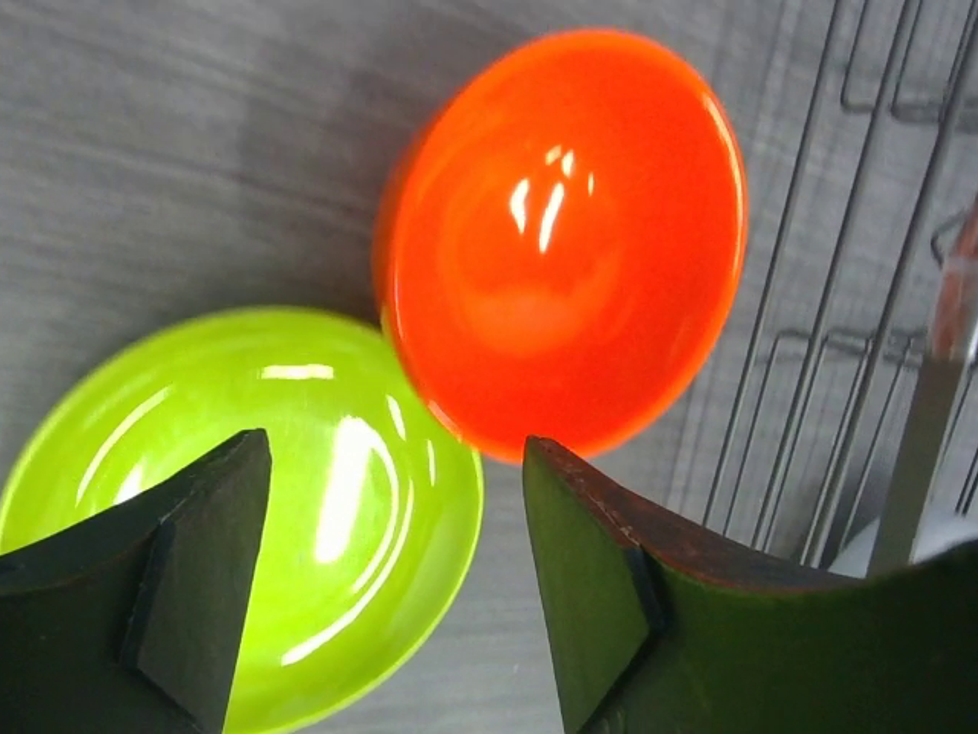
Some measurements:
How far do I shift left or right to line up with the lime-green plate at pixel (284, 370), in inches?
left by 1.3 inches
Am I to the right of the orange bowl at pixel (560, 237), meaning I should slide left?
no
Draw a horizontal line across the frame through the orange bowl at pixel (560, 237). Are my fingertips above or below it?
below
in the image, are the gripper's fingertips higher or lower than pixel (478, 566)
higher
